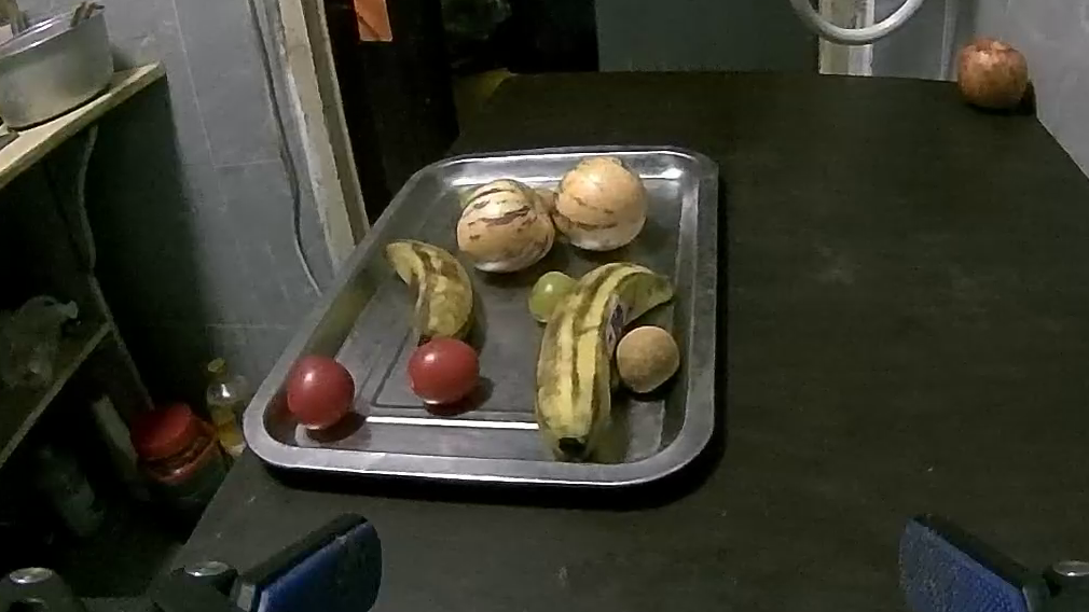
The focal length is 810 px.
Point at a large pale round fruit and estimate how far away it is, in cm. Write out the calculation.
Location: (604, 200)
Opposite edges: (600, 156), (600, 250)
Apparent size = 250 - 156 = 94 px
Actual size ≈ 5.1 cm
Depth = focal length · actual size / apparent size = 810 · 5.1 / 94 = 43.9 cm
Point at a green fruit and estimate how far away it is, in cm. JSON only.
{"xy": [555, 278], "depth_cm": 39.0}
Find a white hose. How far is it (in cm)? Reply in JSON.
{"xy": [813, 19], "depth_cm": 80.3}
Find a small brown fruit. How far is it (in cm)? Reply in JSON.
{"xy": [993, 79], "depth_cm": 59.3}
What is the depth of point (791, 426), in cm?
33.1
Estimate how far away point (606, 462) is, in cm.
31.6
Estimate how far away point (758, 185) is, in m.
0.514
